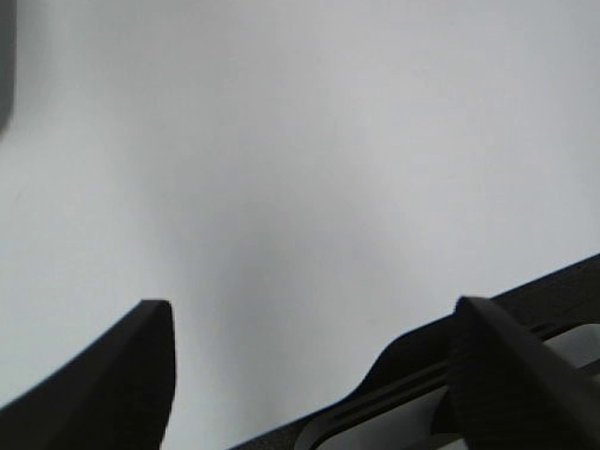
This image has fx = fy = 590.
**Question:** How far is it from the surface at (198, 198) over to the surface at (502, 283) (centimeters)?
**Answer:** 22.3

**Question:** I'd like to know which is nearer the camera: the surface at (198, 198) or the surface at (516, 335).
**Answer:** surface at (516, 335)

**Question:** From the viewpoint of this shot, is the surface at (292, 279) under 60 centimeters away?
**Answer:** Yes

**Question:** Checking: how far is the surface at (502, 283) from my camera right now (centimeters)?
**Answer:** 42.0

